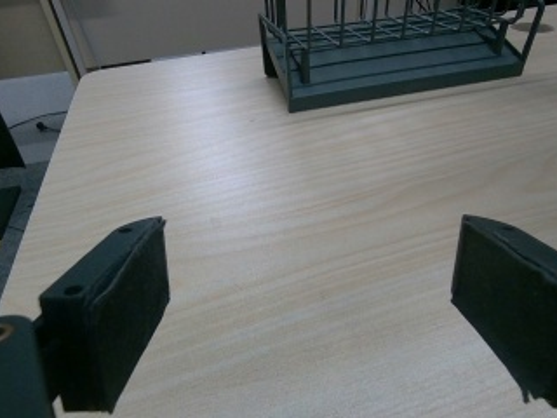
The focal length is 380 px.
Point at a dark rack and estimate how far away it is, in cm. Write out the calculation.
Position in the image: (401, 53)
Opposite edges: (270, 56), (528, 56)
Size in the image = 528 - 270 = 258 px
True size: about 23.9 cm
Depth = focal length * true size / size in the image = 380 * 23.9 / 258 = 35.2 cm
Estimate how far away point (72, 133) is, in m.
0.319
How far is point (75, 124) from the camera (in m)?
0.333
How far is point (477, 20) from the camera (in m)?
0.362
